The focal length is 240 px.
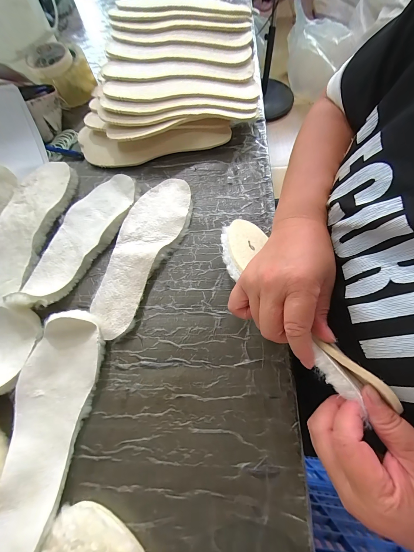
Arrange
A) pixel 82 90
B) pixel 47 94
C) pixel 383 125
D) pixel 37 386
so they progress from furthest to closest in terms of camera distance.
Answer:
pixel 82 90 > pixel 47 94 > pixel 37 386 > pixel 383 125

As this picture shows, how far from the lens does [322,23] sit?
1412 millimetres

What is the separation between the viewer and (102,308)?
1.121 ft

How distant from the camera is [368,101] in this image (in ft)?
0.79

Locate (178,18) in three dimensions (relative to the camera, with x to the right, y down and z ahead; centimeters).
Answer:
(-5.4, -47.9, 45.2)

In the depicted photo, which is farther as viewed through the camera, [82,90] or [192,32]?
[82,90]

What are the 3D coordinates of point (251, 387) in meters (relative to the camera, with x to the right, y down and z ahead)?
(0.056, 0.139, 0.301)

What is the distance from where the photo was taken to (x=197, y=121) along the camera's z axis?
16.65 inches

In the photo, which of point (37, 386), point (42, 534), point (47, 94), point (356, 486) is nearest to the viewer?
point (356, 486)

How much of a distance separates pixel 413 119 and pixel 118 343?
38.1cm

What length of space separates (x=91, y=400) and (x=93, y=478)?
83mm

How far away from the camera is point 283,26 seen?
193.8 cm

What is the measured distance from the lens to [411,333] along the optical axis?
0.547 ft

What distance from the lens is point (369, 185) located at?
20.0cm

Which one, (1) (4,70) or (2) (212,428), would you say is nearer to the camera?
(2) (212,428)

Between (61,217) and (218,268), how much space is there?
0.900 ft

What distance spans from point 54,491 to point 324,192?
0.43 meters

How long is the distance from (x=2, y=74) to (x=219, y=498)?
2.506 feet

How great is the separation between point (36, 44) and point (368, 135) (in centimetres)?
62.5

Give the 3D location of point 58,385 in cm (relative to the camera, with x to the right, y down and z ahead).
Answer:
(-18.8, 13.9, 30.7)

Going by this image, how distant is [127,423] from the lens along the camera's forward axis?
0.30m

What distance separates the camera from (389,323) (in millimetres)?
178

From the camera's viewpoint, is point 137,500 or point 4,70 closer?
point 137,500
